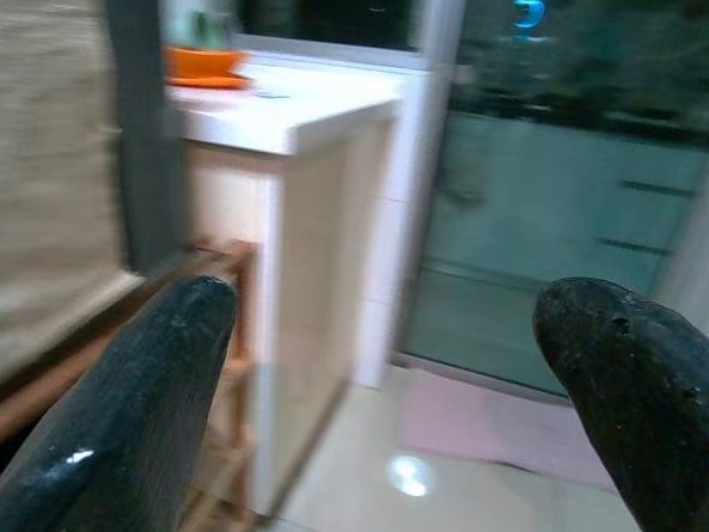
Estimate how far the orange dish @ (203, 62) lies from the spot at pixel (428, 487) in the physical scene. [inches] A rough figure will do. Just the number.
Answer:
36
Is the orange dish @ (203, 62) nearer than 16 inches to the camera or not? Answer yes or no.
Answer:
no
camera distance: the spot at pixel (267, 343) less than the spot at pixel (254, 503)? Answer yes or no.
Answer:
yes
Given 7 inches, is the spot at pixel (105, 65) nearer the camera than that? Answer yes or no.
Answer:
no
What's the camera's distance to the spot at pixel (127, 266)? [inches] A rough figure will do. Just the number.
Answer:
17
